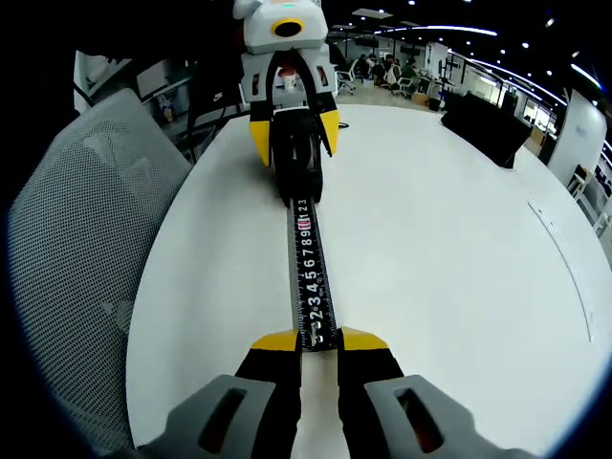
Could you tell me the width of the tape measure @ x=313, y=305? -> The tape measure @ x=313, y=305: about 2.3 cm.
